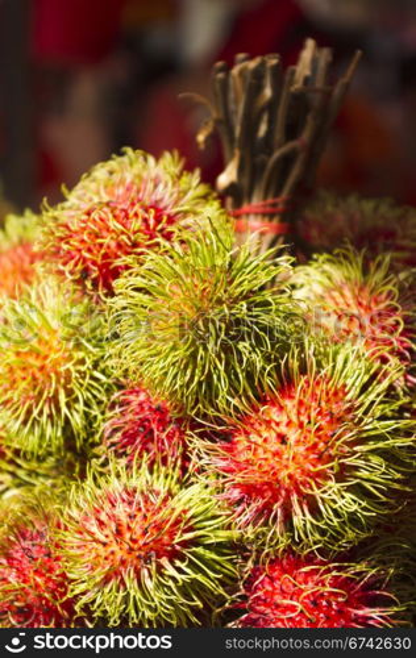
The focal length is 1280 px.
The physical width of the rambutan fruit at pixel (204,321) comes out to 59 mm.
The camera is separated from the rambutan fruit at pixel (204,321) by 384 mm.
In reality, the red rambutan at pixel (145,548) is 53 mm wide.
